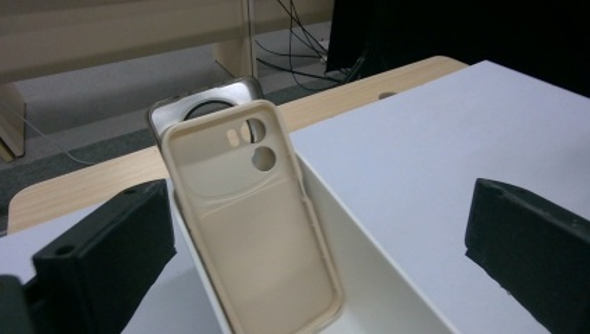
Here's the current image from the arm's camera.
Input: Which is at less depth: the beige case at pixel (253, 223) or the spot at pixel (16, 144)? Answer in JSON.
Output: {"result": "beige case at pixel (253, 223)"}
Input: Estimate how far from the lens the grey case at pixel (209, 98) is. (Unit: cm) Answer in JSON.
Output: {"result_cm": 19.8}
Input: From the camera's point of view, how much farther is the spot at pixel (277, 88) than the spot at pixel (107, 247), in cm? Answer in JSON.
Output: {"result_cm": 179.2}
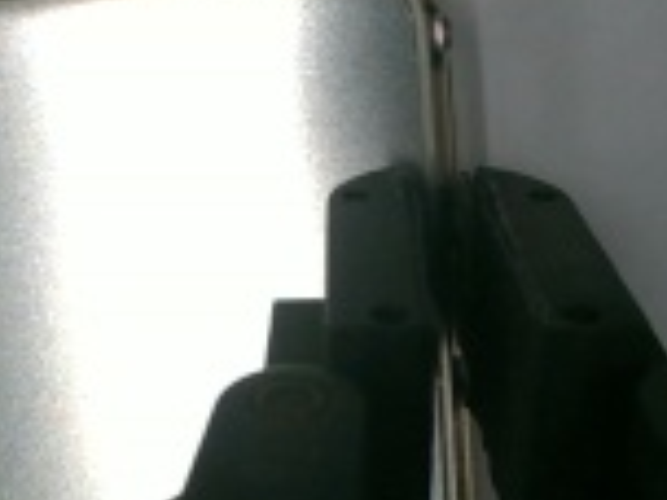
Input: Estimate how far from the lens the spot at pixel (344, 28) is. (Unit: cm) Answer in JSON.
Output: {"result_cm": 10.9}
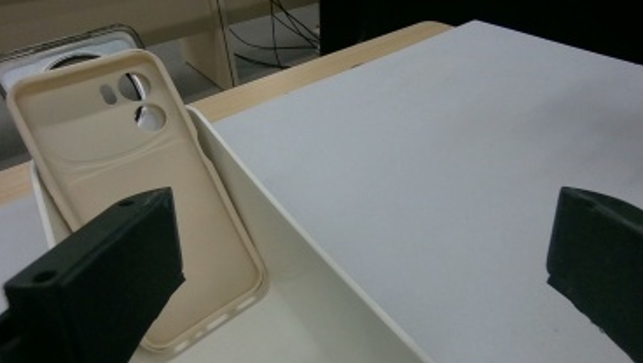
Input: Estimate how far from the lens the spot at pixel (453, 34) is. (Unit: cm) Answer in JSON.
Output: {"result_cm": 60.2}
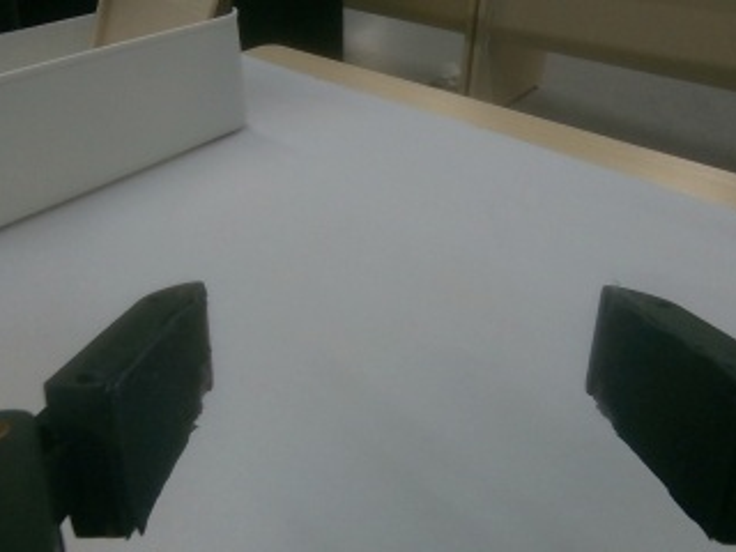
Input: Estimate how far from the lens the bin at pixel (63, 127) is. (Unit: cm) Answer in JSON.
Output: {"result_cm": 32.7}
